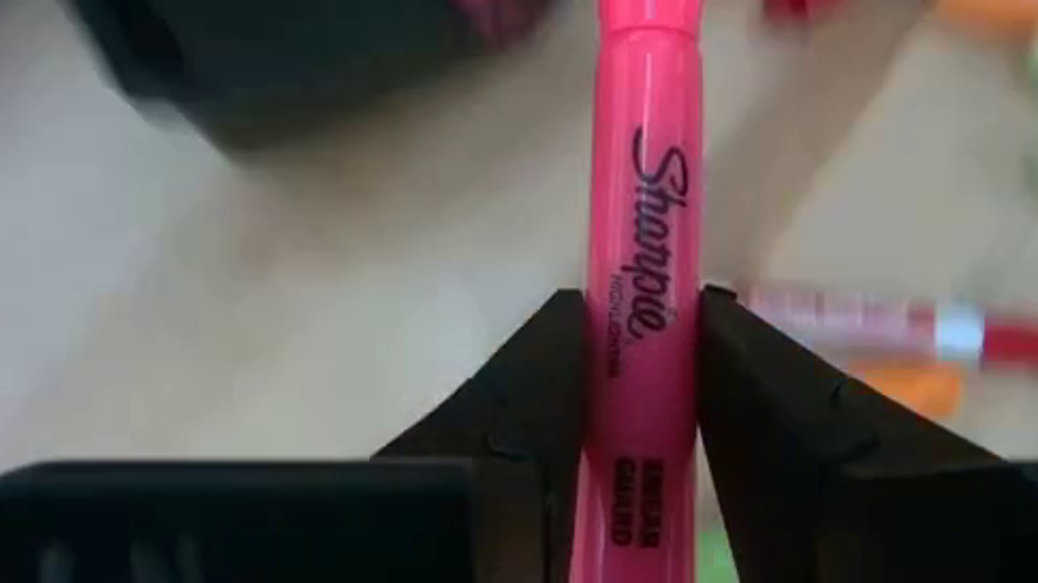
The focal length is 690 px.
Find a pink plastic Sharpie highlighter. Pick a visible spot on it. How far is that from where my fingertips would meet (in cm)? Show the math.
Where the fingertips would meet: pixel (643, 325), depth ~ 11.0 cm
Pink plastic Sharpie highlighter: pixel (633, 522), depth ~ 8.8 cm
Ahead = object depth - fingertip depth = 8.8 - 11.0 = -2.2 cm
Right of the fingertips ~ -0.3 cm
Down from the fingertips ~ 2.2 cm
Distance = sqrt(ahead**2 + right**2 + down**2) = sqrt((-2.2)**2 + (-0.3)**2 + 2.2**2) = 3.1 cm
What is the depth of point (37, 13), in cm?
19.4
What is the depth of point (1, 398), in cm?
16.4
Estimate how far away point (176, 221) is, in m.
0.177
